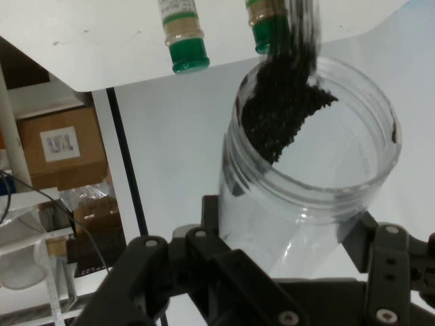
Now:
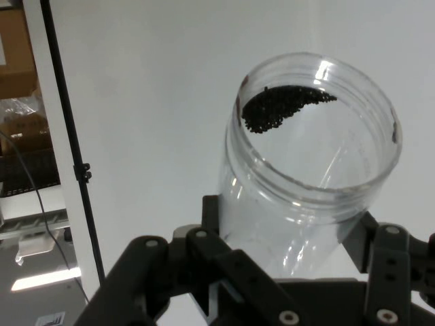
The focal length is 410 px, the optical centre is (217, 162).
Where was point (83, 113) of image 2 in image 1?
[148, 194]
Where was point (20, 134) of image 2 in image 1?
[92, 215]
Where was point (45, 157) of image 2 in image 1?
[114, 236]
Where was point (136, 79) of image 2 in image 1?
[195, 159]
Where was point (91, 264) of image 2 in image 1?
out of view
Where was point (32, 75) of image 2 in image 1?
[103, 164]
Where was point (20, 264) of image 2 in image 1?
out of view
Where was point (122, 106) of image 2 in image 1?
[184, 186]
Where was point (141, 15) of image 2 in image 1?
[197, 102]
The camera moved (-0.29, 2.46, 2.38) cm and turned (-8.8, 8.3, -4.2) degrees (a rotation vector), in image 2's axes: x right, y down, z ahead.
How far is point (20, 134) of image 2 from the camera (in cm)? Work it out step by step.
Same point in image 1: (92, 215)
Lens distortion: small
Without the rotation = (92, 215) rotated by (8.8, -8.3, 4.2) degrees = (23, 141)
Shift in y = 141 - 134 = 7 px, too small to triangulate
Estimated depth ≈ 164.9 cm
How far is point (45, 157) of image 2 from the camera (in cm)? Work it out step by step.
Same point in image 1: (114, 236)
Lens distortion: small
Without the rotation = (114, 236) rotated by (8.8, -8.3, 4.2) degrees = (47, 164)
Shift in y = 164 - 157 = 7 px, too small to triangulate
Estimated depth ≈ 167.4 cm
